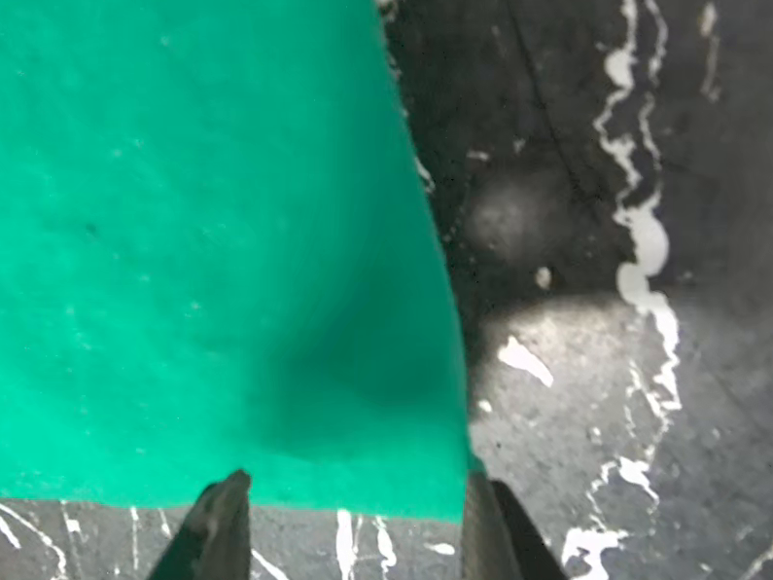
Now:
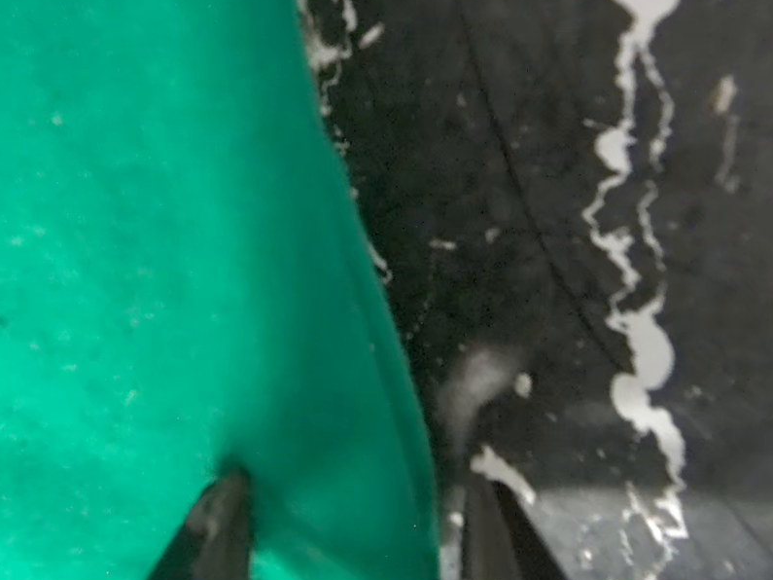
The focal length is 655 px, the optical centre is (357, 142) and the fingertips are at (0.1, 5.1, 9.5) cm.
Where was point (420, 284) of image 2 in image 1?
[458, 191]
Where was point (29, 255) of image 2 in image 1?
[126, 166]
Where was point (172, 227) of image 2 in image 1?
[249, 138]
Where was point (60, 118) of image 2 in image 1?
[168, 39]
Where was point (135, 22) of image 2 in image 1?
out of view
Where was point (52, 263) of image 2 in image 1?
[143, 173]
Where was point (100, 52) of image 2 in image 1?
out of view
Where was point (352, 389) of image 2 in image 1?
[394, 296]
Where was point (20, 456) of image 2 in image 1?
[93, 364]
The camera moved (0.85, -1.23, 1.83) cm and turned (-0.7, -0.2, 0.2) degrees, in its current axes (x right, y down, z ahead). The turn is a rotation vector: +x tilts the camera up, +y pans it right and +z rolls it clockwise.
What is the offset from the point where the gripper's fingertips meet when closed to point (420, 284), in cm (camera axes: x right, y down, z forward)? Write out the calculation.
In image 1: (458, 191)
Lens distortion: small
Corrected for the turn = (458, 191) rotated by (0.7, 0.2, -0.2) degrees = (460, 183)
Parallax in y = 183 - 284 = -101 px
Pixels from centre = 183 - 142 = 41 px
Depth = (focal length * move down - pixels from centre * move ahead) / parallax = (655 * (-1.23) - 41 * 1.83) / (-101) = (-805.65 - 75.03) / (-101) = -880.68 / (-101) = 8.7 cm
Right of the camera = (x - centre x) * depth / focal length = (420 - 357) * 8.7 / 655 = 0.8 cm
Down from the camera = (y - centre y) * depth / focal length = (284 - 142) * 8.7 / 655 = 1.9 cm
From the fingertips = (right, down, depth) - fingertips = (0.8, 1.9, 8.7) - (0.1, 5.1, 9.5) = (0.7, -3.2, -0.8) cm
Between the fingers? no
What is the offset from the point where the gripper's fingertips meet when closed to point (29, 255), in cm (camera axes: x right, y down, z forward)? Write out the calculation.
In image 1: (126, 166)
Lens distortion: small
Corrected for the turn = (126, 166) rotated by (0.7, 0.2, -0.2) degrees = (129, 159)
Parallax in x = 129 - 29 = 100 px
Pixels from centre = 129 - 357 = -228 px
Depth = (focal length * move right - pixels from centre * move ahead) / parallax = (655 * 0.85 - (-228) * 1.83) / 100 = (556.75 - (-417.24)) / 100 = 973.99 / 100 = 9.7 cm
Right of the camera = (x - centre x) * depth / focal length = (29 - 357) * 9.7 / 655 = -4.9 cm
Down from the camera = (y - centre y) * depth / focal length = (255 - 142) * 9.7 / 655 = 1.7 cm
From the fingertips = (right, down, depth) - fingertips = (-4.9, 1.7, 9.7) - (0.1, 5.1, 9.5) = (-5.0, -3.4, 0.2) cm
Between the fingers? no
